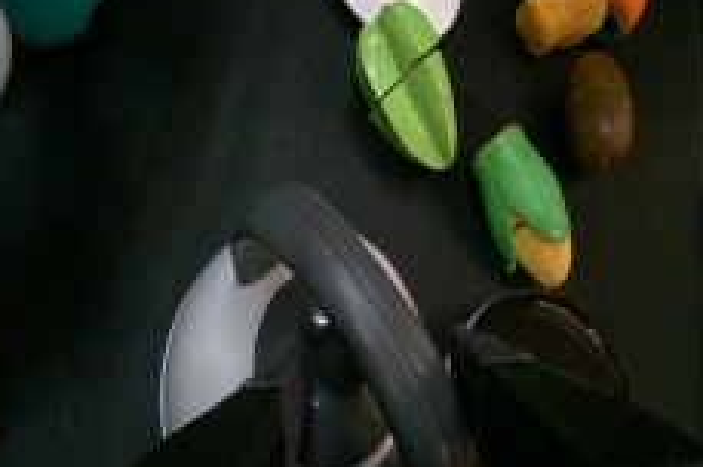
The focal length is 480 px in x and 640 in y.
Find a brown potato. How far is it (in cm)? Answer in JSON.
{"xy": [600, 105], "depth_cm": 31.3}
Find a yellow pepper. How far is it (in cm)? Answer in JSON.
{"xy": [569, 10], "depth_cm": 32.5}
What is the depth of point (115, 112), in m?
0.246
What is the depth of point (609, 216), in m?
0.351
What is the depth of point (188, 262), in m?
0.242
